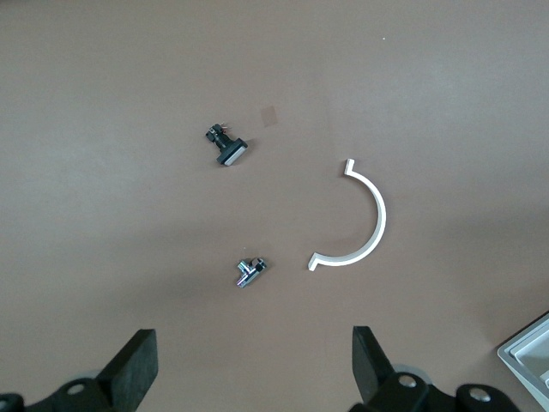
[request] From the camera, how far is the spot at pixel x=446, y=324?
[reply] That's 577 mm.
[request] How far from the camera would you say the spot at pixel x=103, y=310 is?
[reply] The depth is 599 mm.
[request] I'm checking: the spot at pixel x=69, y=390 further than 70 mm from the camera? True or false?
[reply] true
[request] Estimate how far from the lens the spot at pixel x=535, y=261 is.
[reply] The spot at pixel x=535, y=261 sits about 553 mm away.
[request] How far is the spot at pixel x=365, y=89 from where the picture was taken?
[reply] Looks like 523 mm.
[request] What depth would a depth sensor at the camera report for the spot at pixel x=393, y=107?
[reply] Estimated at 526 mm.
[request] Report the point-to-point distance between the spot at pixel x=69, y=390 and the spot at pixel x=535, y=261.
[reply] 673 mm
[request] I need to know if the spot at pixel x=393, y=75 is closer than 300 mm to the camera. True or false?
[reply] false
